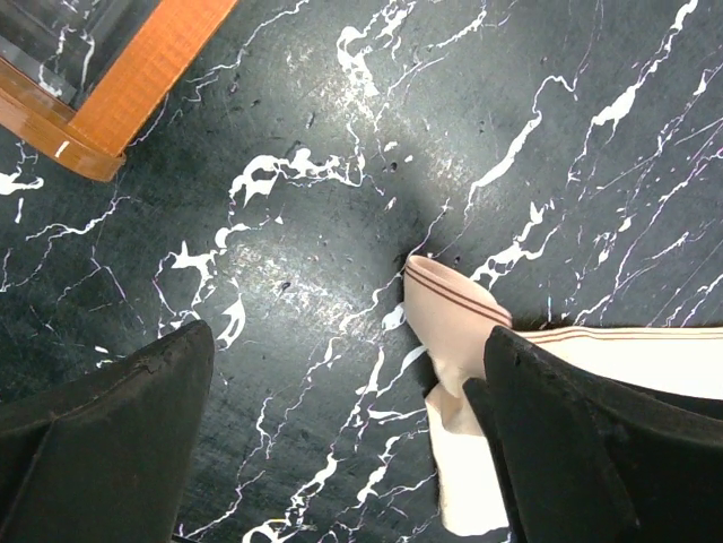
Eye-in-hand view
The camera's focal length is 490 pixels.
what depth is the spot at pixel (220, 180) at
The depth is 22.5 centimetres.
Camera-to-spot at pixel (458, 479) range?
About 30.6 centimetres from the camera.
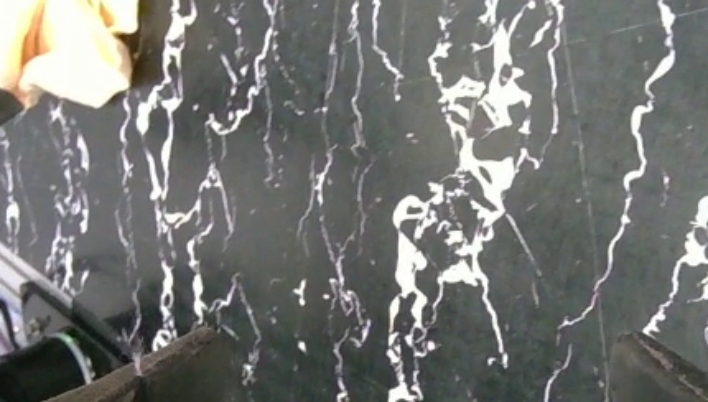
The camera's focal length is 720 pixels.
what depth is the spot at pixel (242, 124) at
The depth is 41.0 centimetres.
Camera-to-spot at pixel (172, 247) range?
About 49.0 centimetres from the camera.
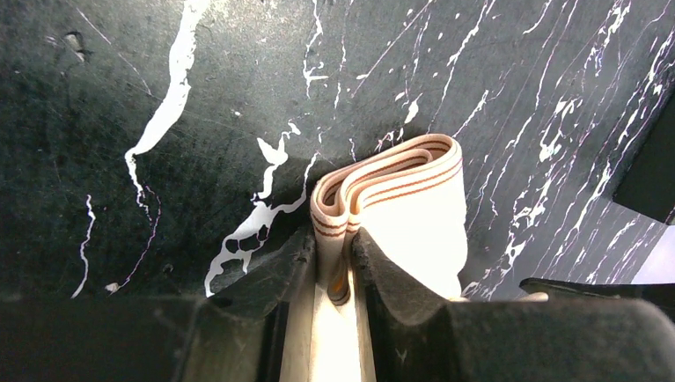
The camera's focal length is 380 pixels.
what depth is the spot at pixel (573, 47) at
The depth is 20.4 centimetres.
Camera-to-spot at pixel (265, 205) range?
About 13.5 centimetres from the camera.
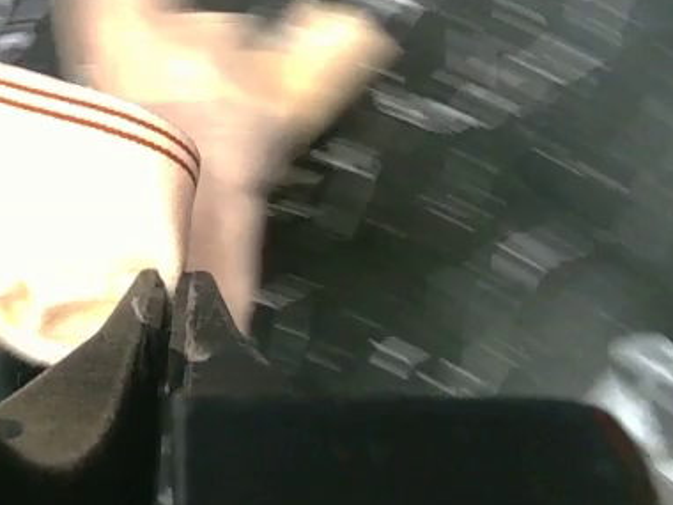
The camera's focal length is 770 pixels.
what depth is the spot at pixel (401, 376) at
The depth is 33.1 centimetres.
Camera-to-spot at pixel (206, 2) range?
About 40.9 centimetres from the camera.
